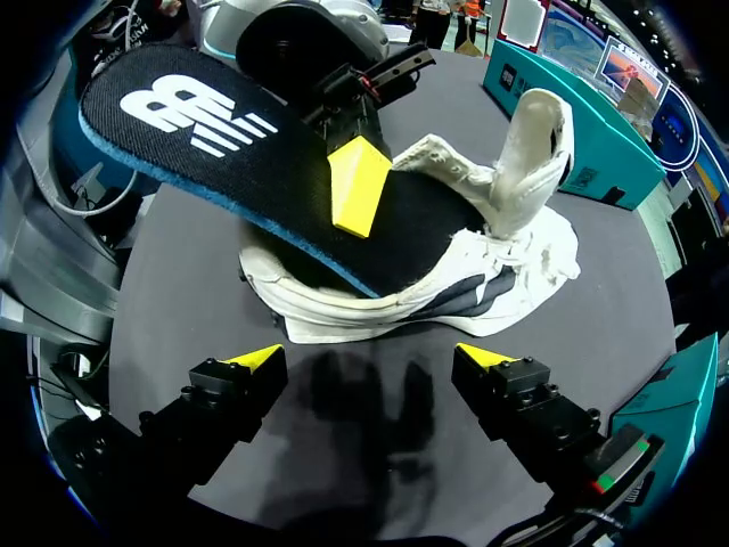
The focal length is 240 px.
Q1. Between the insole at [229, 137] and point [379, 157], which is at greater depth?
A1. Point [379, 157].

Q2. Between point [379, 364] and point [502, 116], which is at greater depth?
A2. Point [502, 116].

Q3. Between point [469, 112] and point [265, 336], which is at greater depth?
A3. Point [469, 112].

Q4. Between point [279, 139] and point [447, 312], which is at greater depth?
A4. Point [447, 312].

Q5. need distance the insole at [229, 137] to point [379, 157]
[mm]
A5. 64 mm.

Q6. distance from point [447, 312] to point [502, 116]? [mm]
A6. 434 mm.

